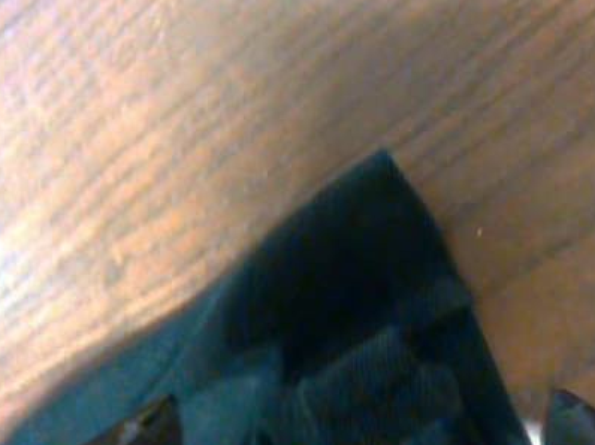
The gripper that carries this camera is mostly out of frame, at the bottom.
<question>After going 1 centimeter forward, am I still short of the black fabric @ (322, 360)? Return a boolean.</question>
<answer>True</answer>
